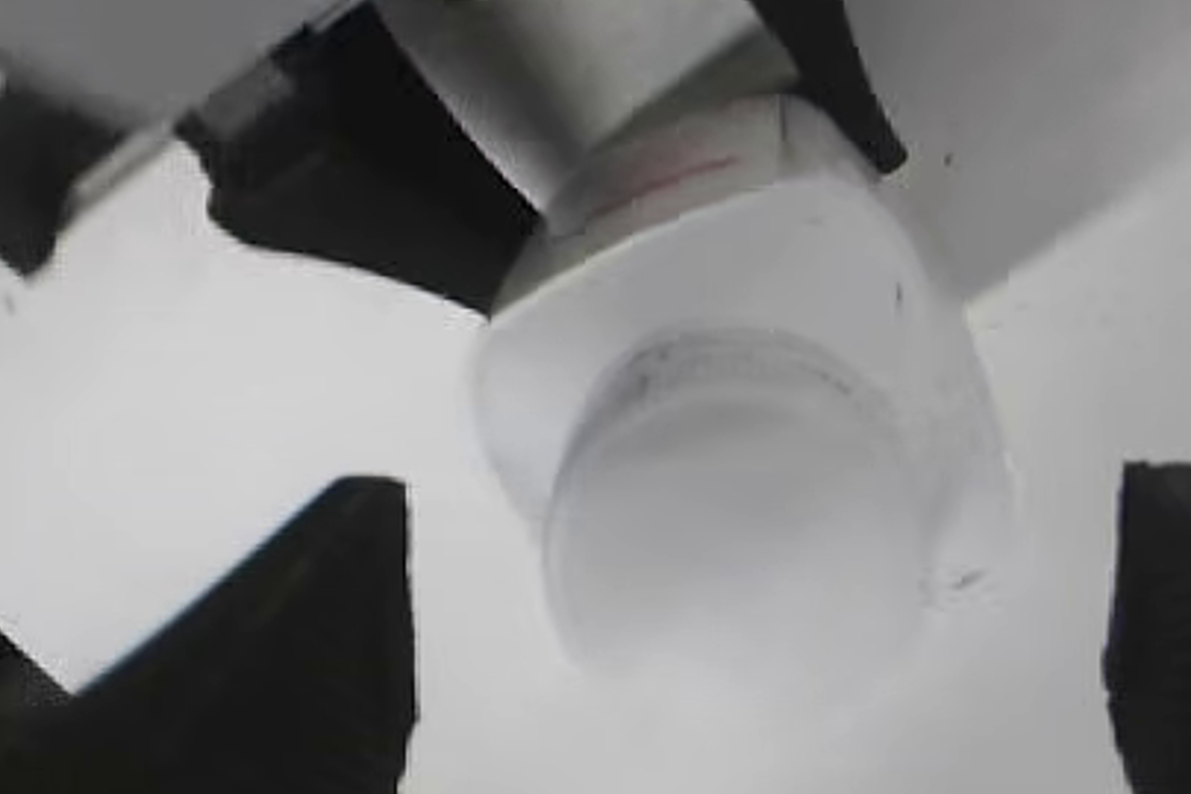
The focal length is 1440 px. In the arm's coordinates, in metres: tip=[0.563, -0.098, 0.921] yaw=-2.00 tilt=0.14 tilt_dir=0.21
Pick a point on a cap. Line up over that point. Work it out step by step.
Cap: at (730, 504)
Where the gripper would land: (783, 435)
Error right in the image ≈ -0.006 m
Error up in the image ≈ -0.007 m
Image right, in the arm's axes = (cos(yaw), sin(yaw)) = (cos(-2.00), sin(-2.00)) = (-0.416, -0.909)
Image up, in the arm's axes = (-sin(yaw), cos(yaw)) = (0.909, -0.416)
Move = error right × image right + error up × image up = -0.006 × (-0.416, -0.909) + (-0.007) × (0.909, -0.416) = (-0.004, 0.008) m
Target = tip + move = (0.563, -0.098) + (-0.004, 0.008) = (0.559, -0.090) m
Length of the move = √((-0.004)² + 0.008²) = 0.009 m
Already lined up (within 0.02 m)? 0.009 < 0.02, so yes
